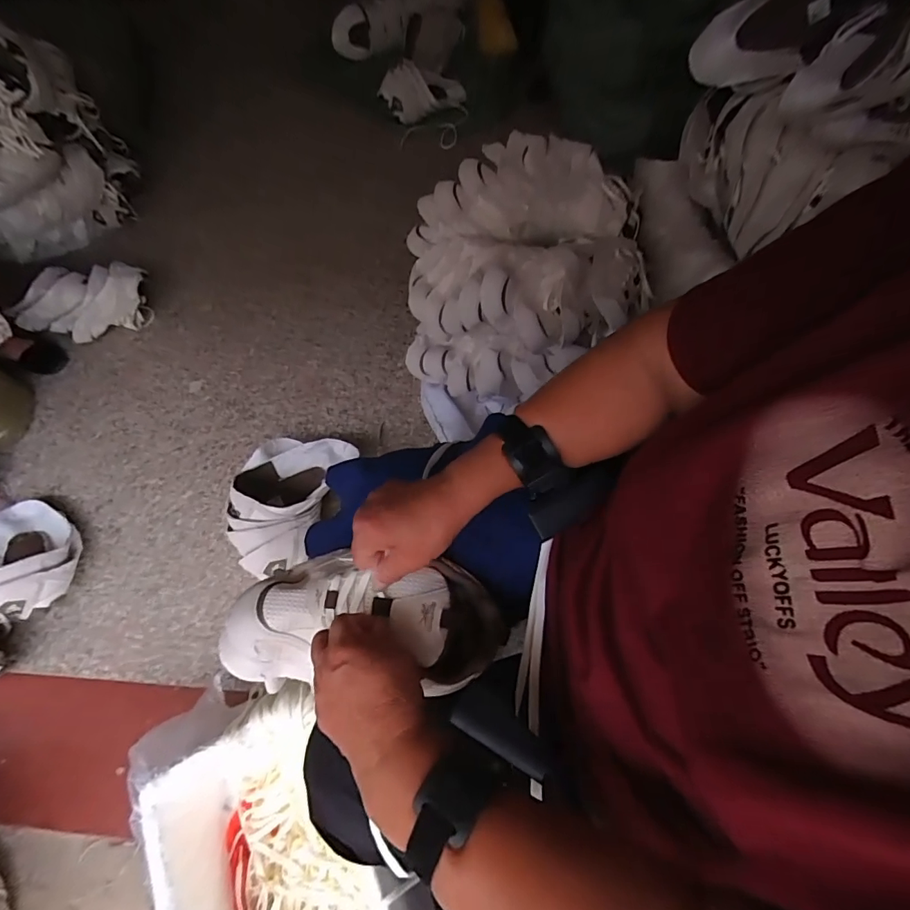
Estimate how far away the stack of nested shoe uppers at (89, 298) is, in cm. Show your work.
Edge pixels: (8, 311), (147, 301)
Real span ≈ 35.1 cm
Apparent span = √((147 - 8)² + (311 - 301)²) = 139 px
Focal length ≈ 470 px
Distance from the camera = focal length × real span / apparent span = 470 × 35.1 / 139 = 118.7 cm
